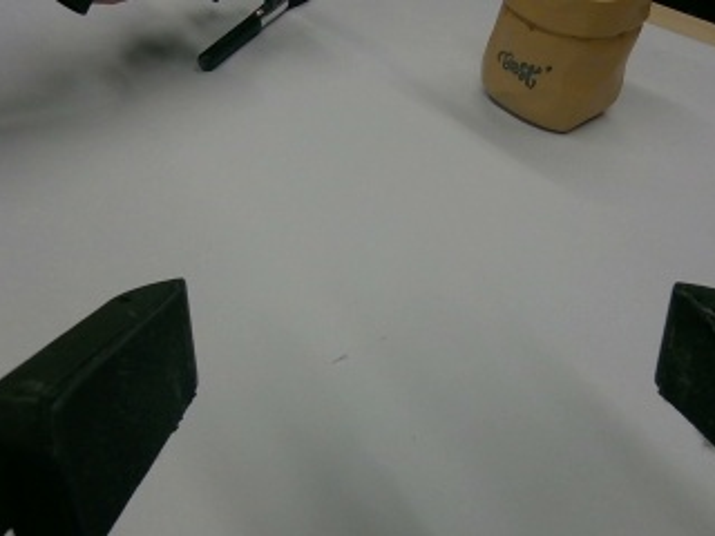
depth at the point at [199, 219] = 24.5 centimeters
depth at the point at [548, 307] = 20.1 centimeters
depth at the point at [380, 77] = 33.7 centimeters
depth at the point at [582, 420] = 16.7 centimeters
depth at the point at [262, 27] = 39.3 centimeters
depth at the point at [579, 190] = 25.0 centimeters
